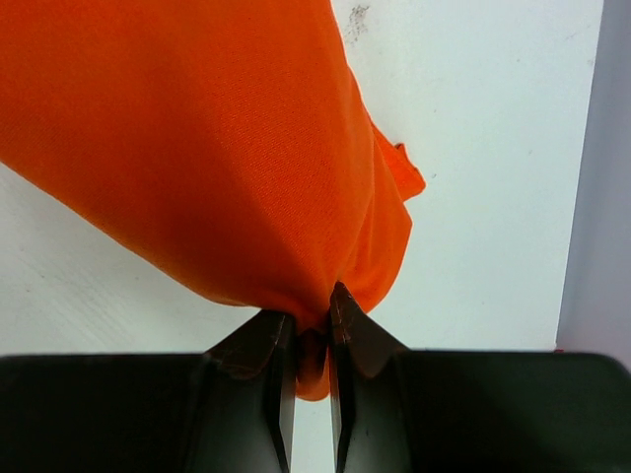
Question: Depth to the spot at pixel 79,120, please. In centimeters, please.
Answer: 13.9 centimeters

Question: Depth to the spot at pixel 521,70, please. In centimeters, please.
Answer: 32.0 centimeters

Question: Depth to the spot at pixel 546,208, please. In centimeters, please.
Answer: 44.0 centimeters

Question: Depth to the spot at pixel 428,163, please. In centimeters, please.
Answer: 30.9 centimeters

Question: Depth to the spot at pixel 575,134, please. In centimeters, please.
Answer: 40.7 centimeters

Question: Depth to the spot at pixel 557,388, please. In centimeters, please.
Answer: 3.0 centimeters

